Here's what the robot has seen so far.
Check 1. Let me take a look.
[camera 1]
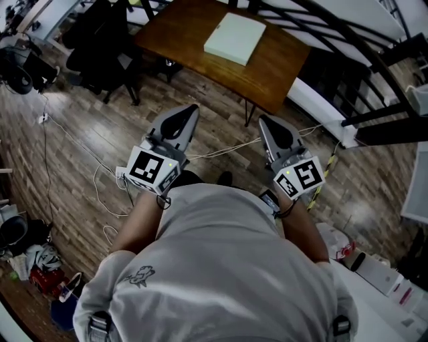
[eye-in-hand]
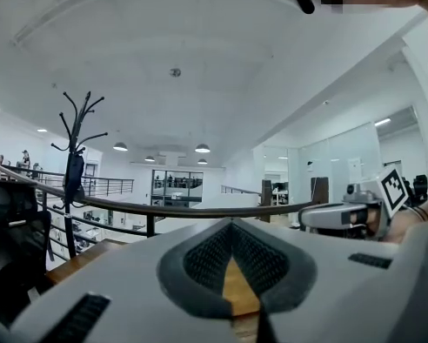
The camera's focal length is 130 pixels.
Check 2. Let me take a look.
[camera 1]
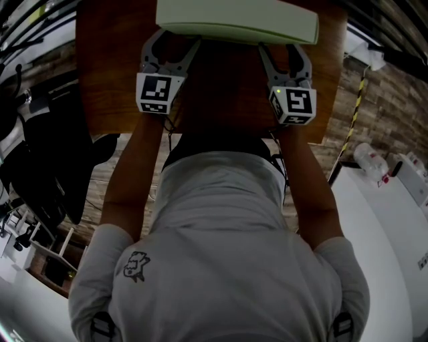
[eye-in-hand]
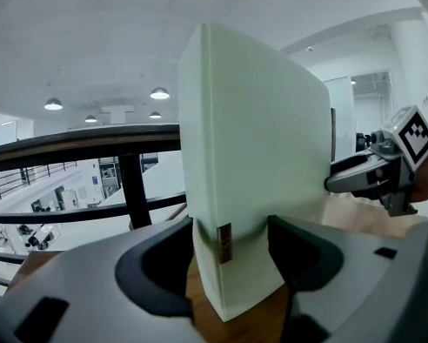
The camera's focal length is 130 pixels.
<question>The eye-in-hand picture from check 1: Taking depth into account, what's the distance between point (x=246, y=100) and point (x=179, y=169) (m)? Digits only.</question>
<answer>5.14</answer>
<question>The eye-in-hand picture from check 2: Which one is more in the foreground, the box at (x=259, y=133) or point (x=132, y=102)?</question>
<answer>box at (x=259, y=133)</answer>
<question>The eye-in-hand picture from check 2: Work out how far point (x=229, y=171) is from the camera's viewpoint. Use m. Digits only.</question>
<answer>0.08</answer>
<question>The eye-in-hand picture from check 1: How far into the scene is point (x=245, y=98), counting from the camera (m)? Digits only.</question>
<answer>3.30</answer>
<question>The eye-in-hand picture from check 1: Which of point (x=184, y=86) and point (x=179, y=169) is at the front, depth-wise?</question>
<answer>point (x=184, y=86)</answer>
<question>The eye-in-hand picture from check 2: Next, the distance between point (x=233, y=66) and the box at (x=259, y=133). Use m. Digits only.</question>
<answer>0.05</answer>
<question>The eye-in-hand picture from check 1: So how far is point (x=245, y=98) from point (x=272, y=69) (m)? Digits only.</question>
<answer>1.47</answer>
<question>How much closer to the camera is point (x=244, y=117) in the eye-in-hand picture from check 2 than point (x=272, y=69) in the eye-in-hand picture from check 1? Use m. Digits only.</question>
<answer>1.78</answer>
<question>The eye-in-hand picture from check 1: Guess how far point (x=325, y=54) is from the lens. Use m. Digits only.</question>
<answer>0.77</answer>
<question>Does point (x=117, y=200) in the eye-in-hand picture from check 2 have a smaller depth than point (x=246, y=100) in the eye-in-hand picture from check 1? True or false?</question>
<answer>True.</answer>
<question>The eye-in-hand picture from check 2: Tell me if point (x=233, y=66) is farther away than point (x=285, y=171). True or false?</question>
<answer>False.</answer>
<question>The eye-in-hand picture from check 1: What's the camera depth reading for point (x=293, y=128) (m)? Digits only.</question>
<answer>3.82</answer>
